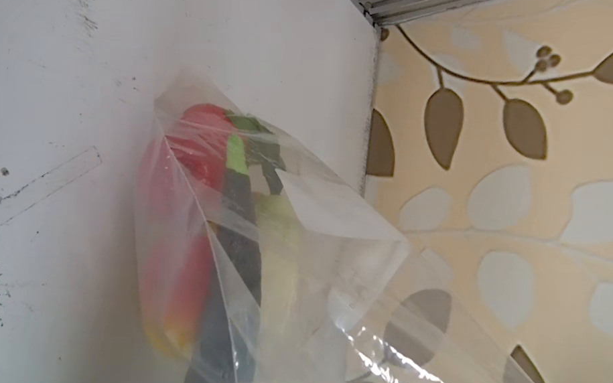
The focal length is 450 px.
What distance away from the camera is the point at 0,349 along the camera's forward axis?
26.0cm

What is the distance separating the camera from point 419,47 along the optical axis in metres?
0.673

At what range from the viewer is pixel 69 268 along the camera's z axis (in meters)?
0.294

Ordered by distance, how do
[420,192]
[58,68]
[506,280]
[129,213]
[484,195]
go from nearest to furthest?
[58,68]
[129,213]
[506,280]
[484,195]
[420,192]

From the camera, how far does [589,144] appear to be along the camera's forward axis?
52.2cm

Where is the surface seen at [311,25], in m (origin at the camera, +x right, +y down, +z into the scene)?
(0.005, -0.178, 0.523)

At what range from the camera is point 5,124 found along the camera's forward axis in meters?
0.263

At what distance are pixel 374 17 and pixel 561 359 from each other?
50.2 cm

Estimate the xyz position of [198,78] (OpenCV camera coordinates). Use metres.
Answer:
(-0.092, -0.090, 0.385)

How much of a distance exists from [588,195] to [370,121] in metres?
0.295

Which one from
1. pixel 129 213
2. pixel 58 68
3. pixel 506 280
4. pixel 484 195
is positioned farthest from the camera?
pixel 484 195

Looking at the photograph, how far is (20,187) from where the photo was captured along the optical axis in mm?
269

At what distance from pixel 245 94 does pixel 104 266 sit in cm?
19.9

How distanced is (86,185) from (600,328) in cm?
50.7

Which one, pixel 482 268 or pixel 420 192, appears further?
pixel 420 192

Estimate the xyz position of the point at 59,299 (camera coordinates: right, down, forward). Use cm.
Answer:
(-16.0, 6.6, 28.8)

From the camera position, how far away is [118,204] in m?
0.322

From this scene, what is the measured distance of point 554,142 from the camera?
543 millimetres

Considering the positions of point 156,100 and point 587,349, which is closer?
point 156,100

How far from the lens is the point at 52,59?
0.937 feet

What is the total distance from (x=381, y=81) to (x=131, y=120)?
1.475ft

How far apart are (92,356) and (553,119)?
537mm
